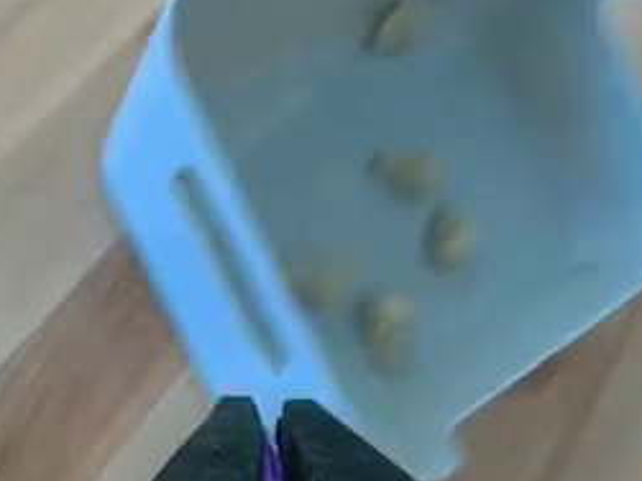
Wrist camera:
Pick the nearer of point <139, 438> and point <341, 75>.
point <139, 438>
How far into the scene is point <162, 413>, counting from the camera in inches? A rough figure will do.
around 10 inches
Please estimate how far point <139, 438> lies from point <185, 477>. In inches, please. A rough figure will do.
around 7 inches
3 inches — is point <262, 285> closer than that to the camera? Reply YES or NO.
NO
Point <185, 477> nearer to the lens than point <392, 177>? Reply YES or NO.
YES
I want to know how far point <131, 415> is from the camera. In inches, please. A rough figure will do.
around 10 inches
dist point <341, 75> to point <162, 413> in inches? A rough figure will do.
around 6 inches
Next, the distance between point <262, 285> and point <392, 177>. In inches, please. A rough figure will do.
around 5 inches
